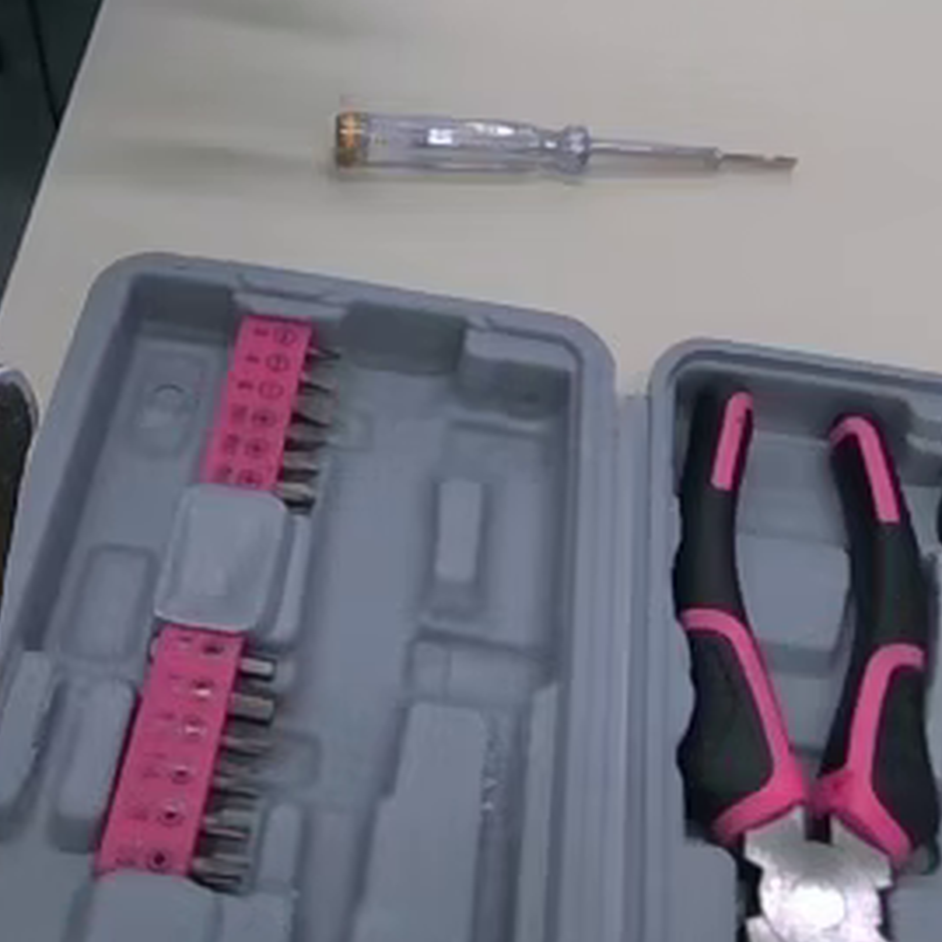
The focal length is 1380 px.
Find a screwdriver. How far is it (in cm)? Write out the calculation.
Position in the image: (369, 138)
Opposite edges: (334, 138), (782, 155)
Size in the image = √((782 - 334)² + (155 - 138)²) = 448 px
Actual size ≈ 12.1 cm
Distance = focal length × actual size / size in the image = 1380 × 12.1 / 448 = 37.3 cm
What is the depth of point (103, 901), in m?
0.230
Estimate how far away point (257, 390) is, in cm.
29.5
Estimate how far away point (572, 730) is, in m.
0.251
